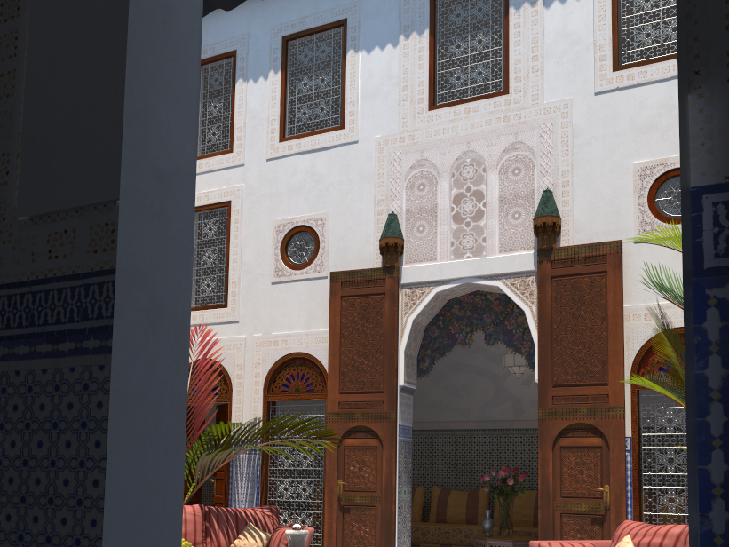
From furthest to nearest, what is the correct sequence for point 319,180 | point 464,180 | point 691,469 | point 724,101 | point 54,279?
point 319,180 → point 464,180 → point 54,279 → point 724,101 → point 691,469

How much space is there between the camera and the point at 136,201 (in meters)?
1.03

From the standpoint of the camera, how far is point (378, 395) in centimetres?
592

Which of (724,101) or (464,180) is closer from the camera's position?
(724,101)

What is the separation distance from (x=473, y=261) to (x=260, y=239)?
1.97 meters

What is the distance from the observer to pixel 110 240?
3.93 feet

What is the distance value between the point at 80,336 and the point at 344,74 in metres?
5.95

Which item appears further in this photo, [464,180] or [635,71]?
[464,180]

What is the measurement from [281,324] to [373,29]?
8.35 feet

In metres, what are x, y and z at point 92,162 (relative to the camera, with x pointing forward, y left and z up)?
(1.24, 0.42, 0.17)

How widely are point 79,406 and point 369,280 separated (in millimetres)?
5071

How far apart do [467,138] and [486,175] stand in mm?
353

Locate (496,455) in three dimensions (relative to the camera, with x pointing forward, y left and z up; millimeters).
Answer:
(7794, -1355, -1852)

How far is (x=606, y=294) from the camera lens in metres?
5.38

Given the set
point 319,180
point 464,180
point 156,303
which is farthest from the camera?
point 319,180

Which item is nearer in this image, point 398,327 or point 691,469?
point 691,469

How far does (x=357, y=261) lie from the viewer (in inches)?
251

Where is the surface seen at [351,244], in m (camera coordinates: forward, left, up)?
(6.44, 0.11, 0.23)

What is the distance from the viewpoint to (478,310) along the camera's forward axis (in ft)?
20.0

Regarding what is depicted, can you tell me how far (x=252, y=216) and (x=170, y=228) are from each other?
19.5 feet

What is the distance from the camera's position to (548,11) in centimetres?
617

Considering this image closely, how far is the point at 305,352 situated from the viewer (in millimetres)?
6387

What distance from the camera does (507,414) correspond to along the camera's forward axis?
786cm
